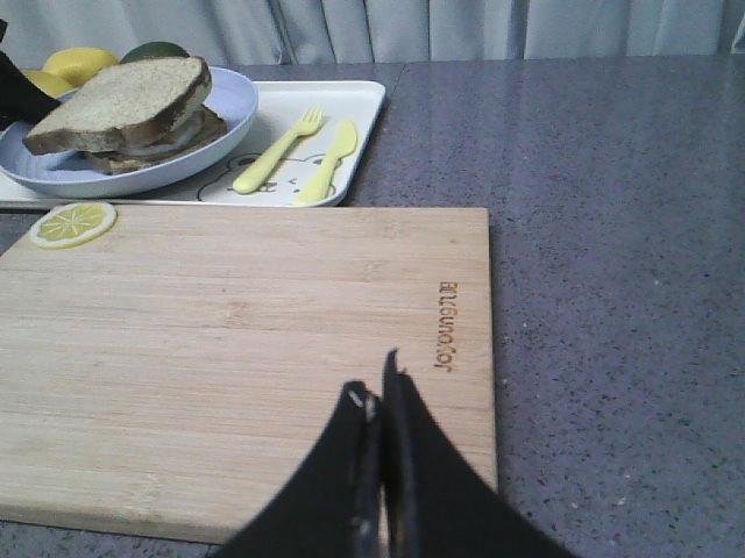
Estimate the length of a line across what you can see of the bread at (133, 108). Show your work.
True size ≈ 14.2 cm
Opposite edges: (42, 120), (205, 99)
Size in pixels = sqrt((205 - 42)^2 + (120 - 99)^2) = 164 px
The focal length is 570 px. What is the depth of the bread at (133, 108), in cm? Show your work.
Distance from the camera = focal length * true size / size in pixels = 570 * 14.2 / 164 = 49.4 cm
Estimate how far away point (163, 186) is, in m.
0.490
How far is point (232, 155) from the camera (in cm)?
53.1
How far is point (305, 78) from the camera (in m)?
0.703
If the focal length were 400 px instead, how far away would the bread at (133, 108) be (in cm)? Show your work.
Distance from the camera = focal length * true size / size in pixels = 400 * 14.2 / 164 = 34.6 cm
